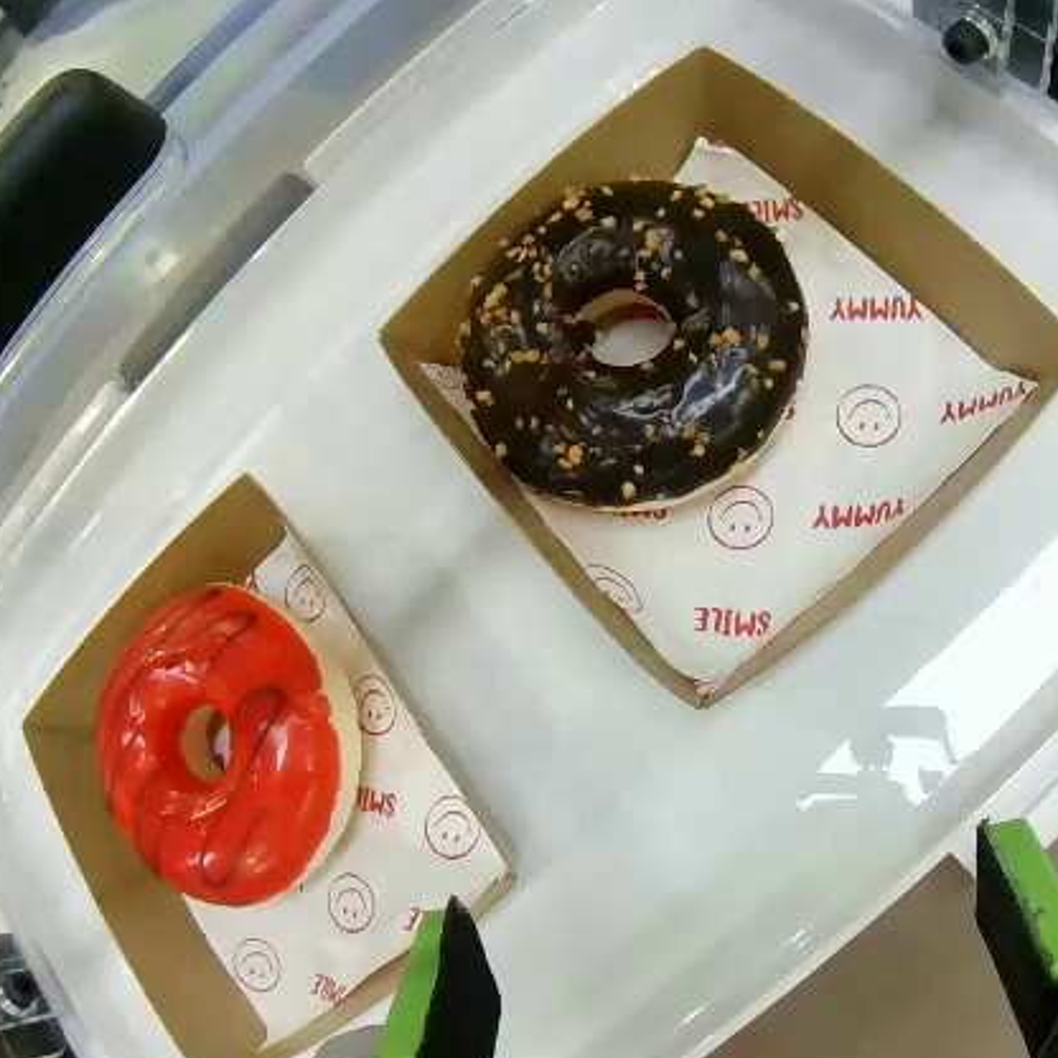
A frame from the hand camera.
What's the actual width across the chocolate donut located at (x=596, y=433)?
8.8 centimeters.
What distance separates the chocolate donut located at (x=596, y=433) from the camera?
22.3 centimeters.
